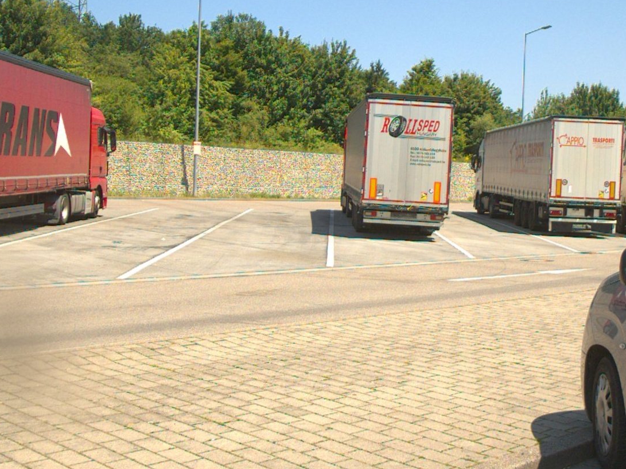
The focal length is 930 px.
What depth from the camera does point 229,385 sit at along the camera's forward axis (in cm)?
668

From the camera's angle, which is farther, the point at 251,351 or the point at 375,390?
the point at 251,351

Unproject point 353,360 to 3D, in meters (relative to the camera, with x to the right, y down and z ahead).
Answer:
(0.33, 0.99, 7.67)

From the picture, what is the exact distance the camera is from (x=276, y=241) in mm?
24633

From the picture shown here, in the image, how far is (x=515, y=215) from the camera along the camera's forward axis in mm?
37617

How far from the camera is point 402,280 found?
1594 cm

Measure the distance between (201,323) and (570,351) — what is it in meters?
3.99

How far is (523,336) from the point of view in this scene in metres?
9.06

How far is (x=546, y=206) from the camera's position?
108 feet

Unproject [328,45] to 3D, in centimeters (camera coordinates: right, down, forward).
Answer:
(107, -1246, 6340)

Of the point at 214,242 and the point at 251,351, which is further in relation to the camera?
the point at 214,242

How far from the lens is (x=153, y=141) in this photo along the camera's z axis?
161ft

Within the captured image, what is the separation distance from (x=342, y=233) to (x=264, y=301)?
52.5 ft

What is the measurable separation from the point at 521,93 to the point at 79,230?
162 feet

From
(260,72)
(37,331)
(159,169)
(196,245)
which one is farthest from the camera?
(260,72)

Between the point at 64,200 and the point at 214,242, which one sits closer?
the point at 214,242

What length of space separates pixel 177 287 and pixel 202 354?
6632 mm

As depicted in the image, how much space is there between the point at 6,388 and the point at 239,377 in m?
1.62

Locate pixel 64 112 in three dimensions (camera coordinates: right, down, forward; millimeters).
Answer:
(-6790, -3190, 25524)

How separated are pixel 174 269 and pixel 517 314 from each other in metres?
8.22

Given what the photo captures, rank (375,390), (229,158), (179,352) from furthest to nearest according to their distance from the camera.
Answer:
(229,158) → (179,352) → (375,390)

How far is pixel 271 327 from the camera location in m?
9.06

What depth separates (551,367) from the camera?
25.1ft
